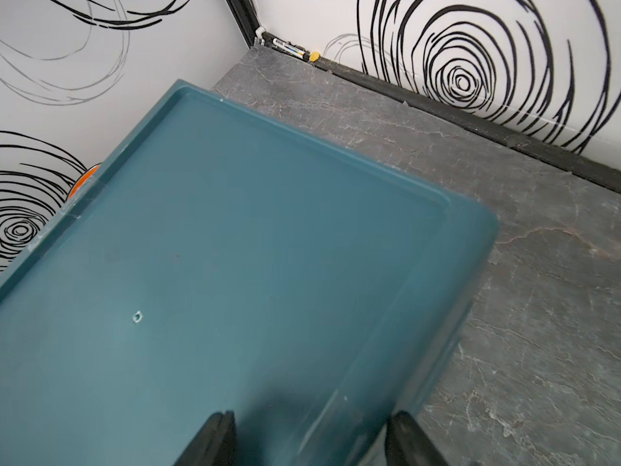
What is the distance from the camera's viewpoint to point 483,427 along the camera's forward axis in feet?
0.833

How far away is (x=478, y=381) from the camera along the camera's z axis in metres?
0.269

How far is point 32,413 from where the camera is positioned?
0.129 m

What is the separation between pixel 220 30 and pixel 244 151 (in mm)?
588

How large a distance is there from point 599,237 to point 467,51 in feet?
0.741

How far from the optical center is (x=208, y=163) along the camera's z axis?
15.9 centimetres

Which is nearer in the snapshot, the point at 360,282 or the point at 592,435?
the point at 360,282

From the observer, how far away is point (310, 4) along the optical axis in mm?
506

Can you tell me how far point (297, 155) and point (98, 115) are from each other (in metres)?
0.573

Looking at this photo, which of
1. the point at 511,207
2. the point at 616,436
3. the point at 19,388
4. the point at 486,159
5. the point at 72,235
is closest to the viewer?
the point at 19,388

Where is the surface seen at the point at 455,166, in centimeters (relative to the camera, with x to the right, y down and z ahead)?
(16.4, -6.9, 36.7)

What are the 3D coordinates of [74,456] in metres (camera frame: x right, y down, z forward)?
(-0.086, 0.076, 0.115)

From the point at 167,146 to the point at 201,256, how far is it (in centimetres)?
7.2

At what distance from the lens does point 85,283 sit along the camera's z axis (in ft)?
0.498

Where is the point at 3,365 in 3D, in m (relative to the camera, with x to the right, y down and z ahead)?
(-0.140, 0.056, 0.145)

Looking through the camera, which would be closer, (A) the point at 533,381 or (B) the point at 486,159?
(A) the point at 533,381

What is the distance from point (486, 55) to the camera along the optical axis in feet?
1.176

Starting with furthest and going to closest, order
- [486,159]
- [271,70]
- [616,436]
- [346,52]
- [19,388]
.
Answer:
[271,70], [346,52], [486,159], [616,436], [19,388]

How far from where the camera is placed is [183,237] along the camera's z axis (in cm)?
14.4

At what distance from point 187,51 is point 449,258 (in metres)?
0.655

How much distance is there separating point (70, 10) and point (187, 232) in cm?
53.6

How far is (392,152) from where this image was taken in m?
0.404

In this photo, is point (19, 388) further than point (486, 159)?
No
